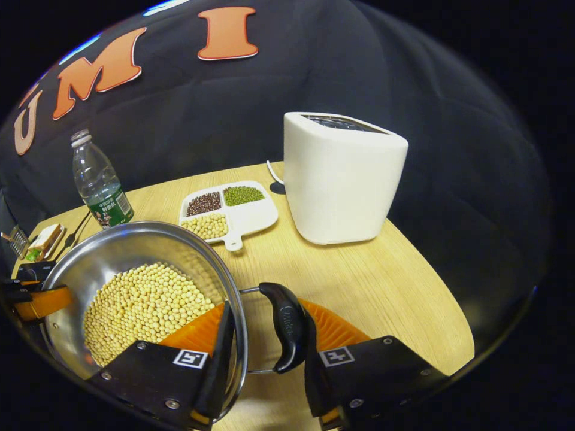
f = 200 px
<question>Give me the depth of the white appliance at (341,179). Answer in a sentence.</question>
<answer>The camera is separated from the white appliance at (341,179) by 17.5 cm.</answer>
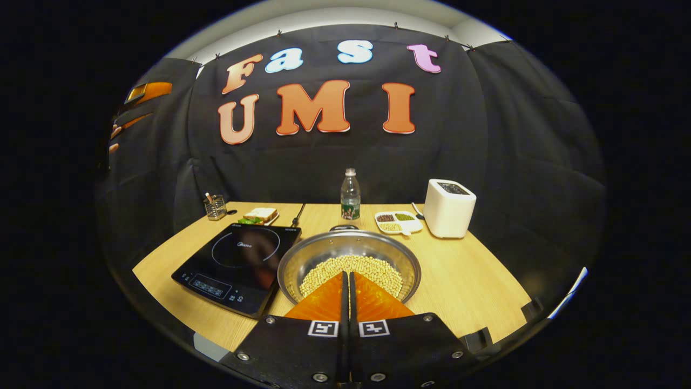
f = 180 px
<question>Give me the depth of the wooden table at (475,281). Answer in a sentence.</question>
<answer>The camera is separated from the wooden table at (475,281) by 26.1 cm.</answer>
